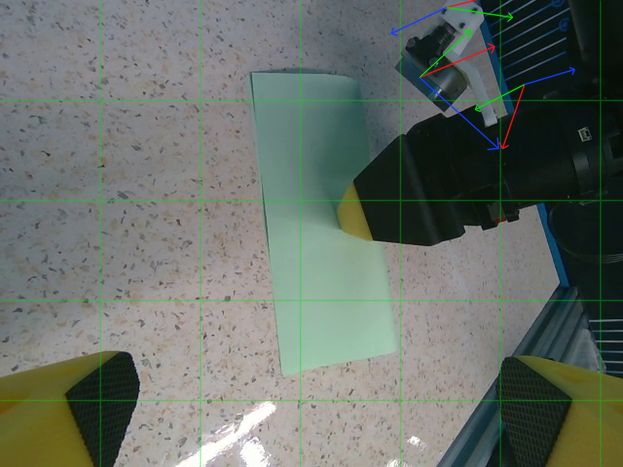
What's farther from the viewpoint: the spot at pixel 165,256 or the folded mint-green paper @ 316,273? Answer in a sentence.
It's the folded mint-green paper @ 316,273.
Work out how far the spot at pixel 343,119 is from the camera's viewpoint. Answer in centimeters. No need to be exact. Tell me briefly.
Depth: 31 cm.
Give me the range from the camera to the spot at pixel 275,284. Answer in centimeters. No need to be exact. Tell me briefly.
Maybe 23 cm.
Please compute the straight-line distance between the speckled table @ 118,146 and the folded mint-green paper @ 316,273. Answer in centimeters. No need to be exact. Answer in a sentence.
I get 14 cm.
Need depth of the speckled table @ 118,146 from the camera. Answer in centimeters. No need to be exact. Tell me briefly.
Around 18 cm.
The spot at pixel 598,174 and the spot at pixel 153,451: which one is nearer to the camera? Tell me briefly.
The spot at pixel 153,451.
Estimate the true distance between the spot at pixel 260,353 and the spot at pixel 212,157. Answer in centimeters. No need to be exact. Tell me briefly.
Somewhere around 12 cm.
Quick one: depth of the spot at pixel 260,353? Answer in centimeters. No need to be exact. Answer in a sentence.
Its depth is about 21 cm.
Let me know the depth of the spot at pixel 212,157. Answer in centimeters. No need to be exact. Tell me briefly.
Roughly 22 cm from the viewpoint.
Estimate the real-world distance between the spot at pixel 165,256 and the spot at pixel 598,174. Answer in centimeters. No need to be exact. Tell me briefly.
Looks like 23 cm.
